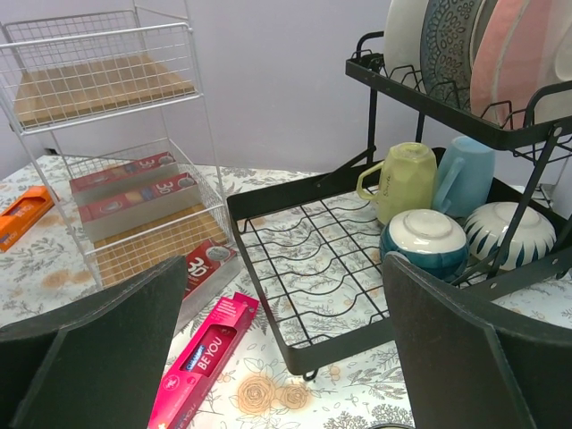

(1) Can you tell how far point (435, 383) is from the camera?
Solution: 9.5 cm
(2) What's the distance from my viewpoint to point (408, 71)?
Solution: 39.8 cm
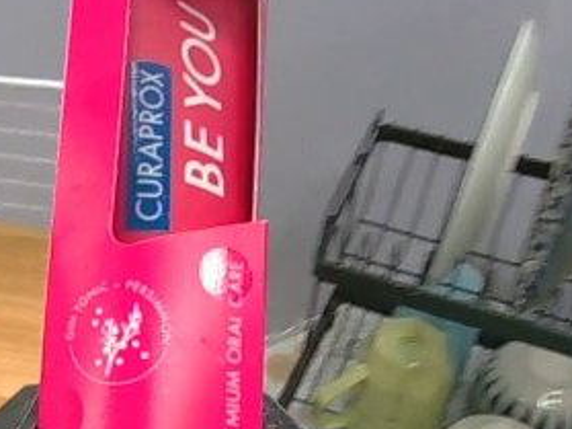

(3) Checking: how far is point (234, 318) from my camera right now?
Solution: 12.1 cm
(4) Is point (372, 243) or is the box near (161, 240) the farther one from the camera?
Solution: point (372, 243)
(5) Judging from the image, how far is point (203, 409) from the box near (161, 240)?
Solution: 2.6 cm
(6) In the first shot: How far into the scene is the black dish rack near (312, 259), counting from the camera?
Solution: 51.0 cm
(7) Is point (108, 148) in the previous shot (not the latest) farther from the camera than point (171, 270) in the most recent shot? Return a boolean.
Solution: true
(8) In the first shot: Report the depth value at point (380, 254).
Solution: 47.3 cm
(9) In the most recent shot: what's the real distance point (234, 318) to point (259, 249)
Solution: 1.2 cm
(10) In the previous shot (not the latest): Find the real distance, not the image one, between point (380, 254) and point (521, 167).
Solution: 38.0 cm
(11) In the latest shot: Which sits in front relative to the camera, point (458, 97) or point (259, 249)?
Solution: point (259, 249)
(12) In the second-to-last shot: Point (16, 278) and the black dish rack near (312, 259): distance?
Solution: 45.7 cm
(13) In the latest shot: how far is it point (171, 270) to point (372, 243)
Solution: 69.9 cm
